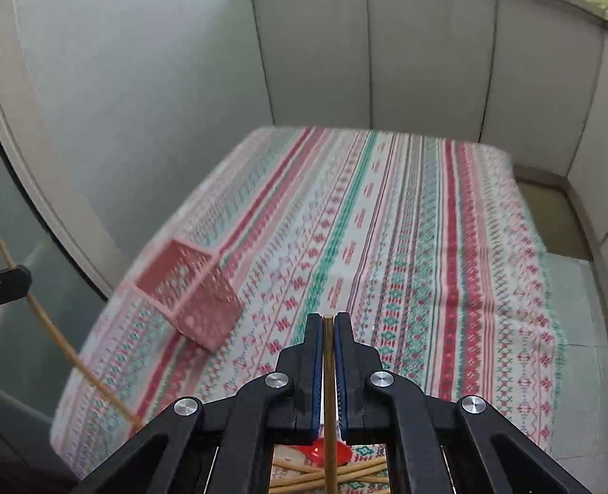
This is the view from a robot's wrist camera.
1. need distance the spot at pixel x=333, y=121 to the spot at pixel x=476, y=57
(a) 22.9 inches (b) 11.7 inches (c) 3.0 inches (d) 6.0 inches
(a)
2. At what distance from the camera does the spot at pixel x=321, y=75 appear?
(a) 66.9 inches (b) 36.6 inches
(b)
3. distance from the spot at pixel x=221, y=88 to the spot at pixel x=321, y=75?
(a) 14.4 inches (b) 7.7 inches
(a)
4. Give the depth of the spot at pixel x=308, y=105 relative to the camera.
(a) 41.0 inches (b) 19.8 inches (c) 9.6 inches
(a)
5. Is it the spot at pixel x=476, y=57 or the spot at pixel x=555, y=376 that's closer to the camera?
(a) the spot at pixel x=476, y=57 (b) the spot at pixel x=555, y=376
(b)
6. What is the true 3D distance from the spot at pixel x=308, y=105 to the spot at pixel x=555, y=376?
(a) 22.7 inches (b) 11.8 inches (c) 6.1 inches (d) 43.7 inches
(d)
